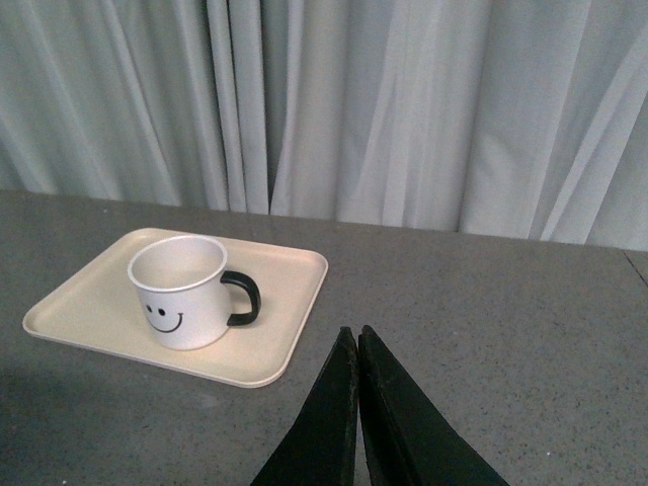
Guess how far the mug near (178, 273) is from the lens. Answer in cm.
approximately 44.2 cm

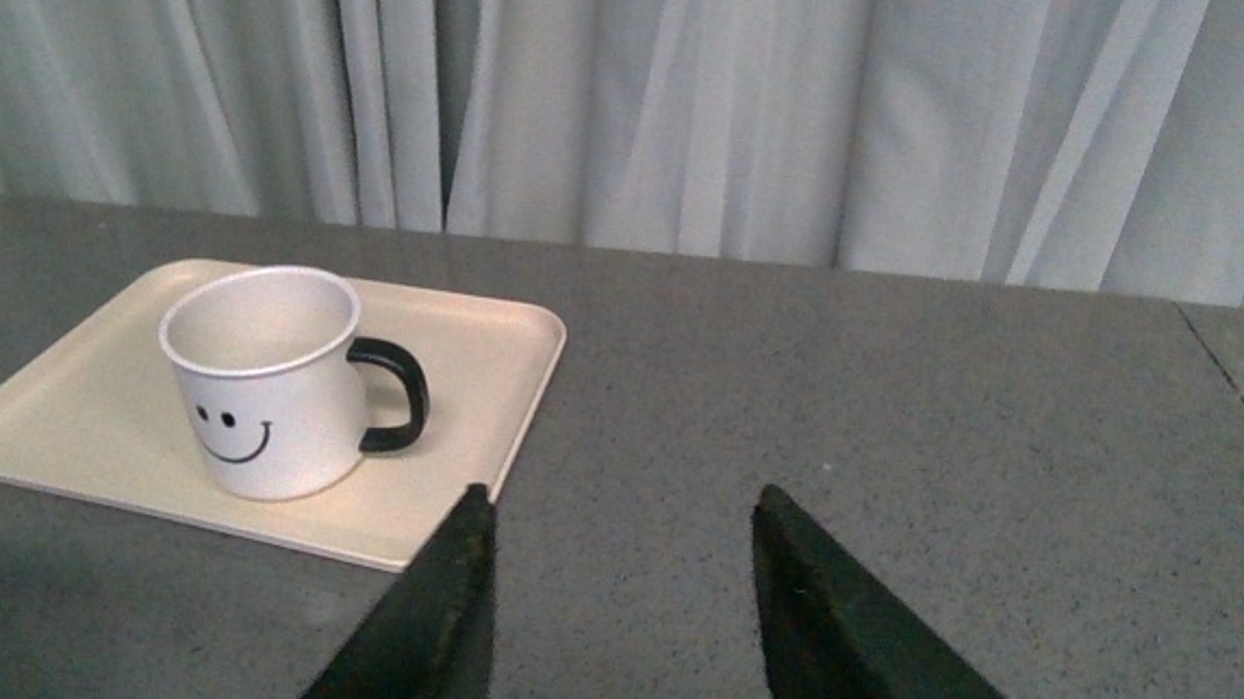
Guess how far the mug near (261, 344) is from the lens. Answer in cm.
approximately 46.2 cm

